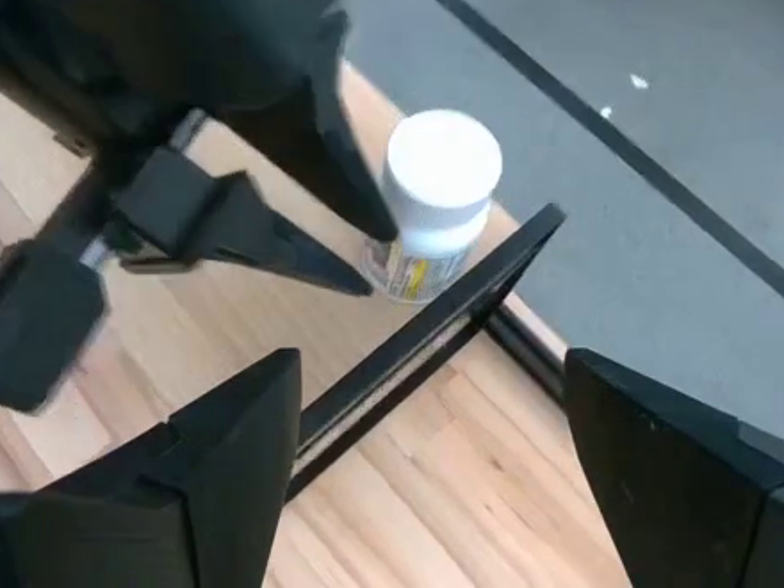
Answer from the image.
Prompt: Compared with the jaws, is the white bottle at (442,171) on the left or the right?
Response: Right

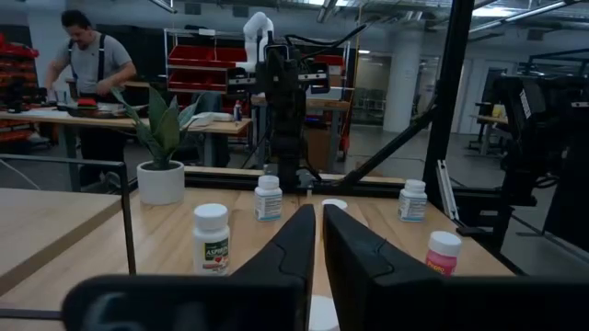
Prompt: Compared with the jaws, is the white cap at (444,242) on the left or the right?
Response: Right

